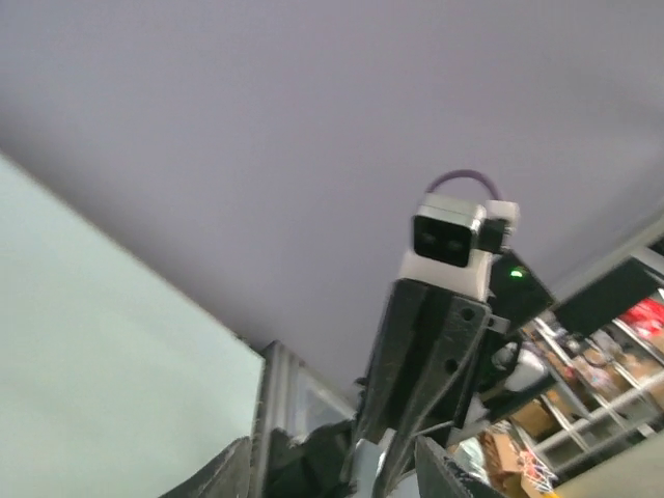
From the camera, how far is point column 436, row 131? approx. 23.6in
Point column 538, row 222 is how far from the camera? approx. 26.1in
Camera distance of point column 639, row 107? approx. 22.9in
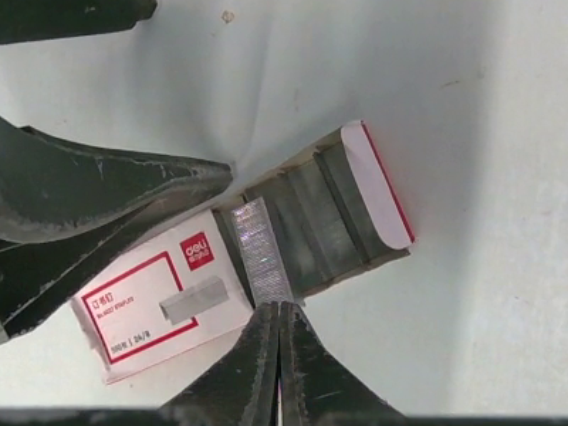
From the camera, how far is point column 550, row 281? approx. 5.8in
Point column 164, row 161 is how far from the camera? approx. 5.5in
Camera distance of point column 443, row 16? approx. 6.2in
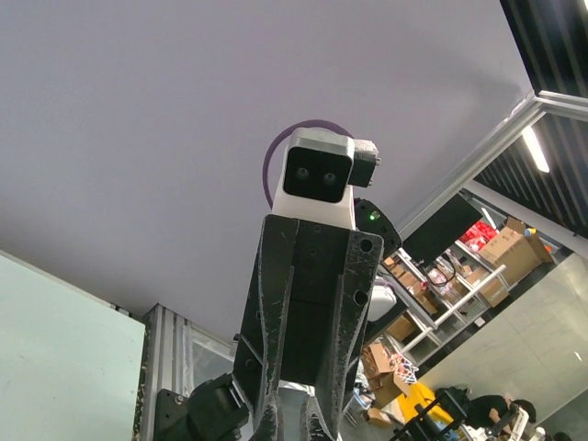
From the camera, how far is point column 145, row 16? approx. 18.6in
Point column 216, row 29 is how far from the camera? approx. 19.4in
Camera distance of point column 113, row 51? approx. 19.1in
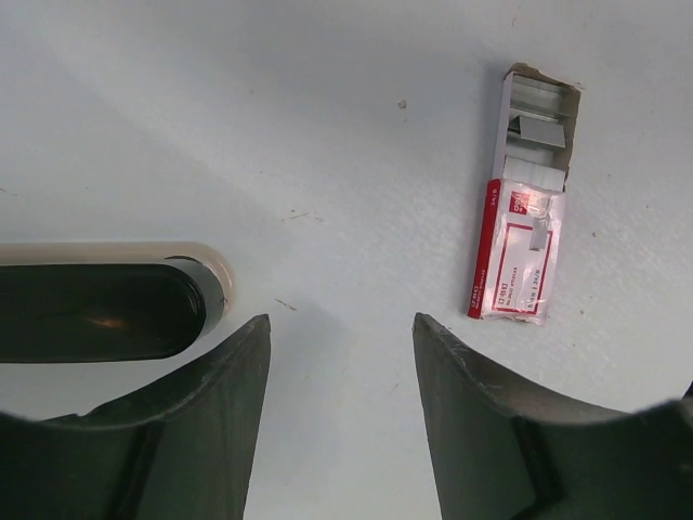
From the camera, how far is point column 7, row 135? approx. 6.1in
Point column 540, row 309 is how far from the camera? approx. 8.4in
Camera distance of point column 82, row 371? approx. 6.6in
